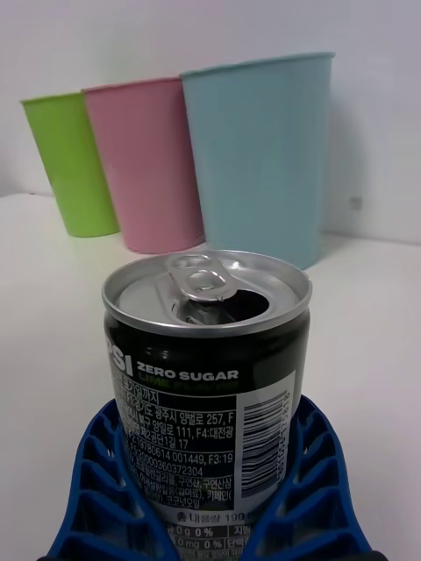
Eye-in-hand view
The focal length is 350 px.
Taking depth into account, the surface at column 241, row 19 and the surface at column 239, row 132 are 22 centimeters apart.
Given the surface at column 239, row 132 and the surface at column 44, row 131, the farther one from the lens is the surface at column 44, row 131.
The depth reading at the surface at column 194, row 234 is 52 centimeters.
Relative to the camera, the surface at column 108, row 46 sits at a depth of 58 centimeters.
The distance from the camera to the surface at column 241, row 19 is 44 centimeters.
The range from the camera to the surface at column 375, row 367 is 27 centimeters.
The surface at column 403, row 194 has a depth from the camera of 43 centimeters.
